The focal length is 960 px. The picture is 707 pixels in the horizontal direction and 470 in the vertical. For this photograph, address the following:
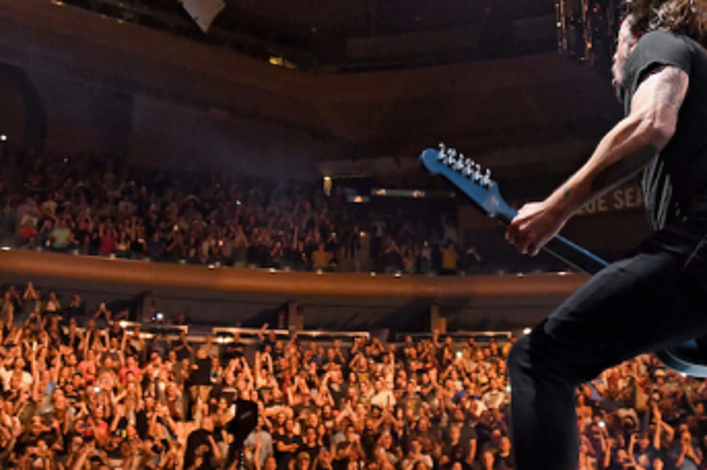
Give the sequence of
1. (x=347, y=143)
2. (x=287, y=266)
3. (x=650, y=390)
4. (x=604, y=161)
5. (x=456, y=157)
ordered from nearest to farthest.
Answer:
(x=604, y=161) → (x=456, y=157) → (x=650, y=390) → (x=287, y=266) → (x=347, y=143)

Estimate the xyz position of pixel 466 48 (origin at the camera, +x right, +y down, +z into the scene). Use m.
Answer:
(2.23, -3.64, 18.81)

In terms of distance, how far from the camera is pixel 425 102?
18948mm

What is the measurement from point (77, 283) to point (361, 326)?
5.05 meters

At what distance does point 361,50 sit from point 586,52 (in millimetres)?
11362

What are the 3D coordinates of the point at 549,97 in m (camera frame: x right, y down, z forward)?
(3.78, -2.65, 18.36)

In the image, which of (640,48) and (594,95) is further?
(594,95)

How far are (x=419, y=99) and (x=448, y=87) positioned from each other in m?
0.70

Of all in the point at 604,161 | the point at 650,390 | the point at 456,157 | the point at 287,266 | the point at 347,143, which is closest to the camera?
the point at 604,161

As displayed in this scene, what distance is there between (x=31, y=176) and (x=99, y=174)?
1286mm

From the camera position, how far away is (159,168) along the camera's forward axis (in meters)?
19.5

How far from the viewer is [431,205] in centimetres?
1927

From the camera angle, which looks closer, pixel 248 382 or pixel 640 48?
pixel 640 48

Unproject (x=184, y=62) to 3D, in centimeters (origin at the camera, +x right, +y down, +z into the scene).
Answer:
(-299, -308, 1795)

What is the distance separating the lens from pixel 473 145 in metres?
19.6

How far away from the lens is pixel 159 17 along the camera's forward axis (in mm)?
17700

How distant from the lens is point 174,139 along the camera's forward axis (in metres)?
19.6

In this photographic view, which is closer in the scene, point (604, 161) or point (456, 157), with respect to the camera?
point (604, 161)

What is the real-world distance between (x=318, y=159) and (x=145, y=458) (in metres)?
11.9

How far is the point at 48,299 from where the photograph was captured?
50.9ft

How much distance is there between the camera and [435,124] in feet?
63.8

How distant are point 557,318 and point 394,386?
37.0 feet

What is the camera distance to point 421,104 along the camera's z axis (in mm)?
19019
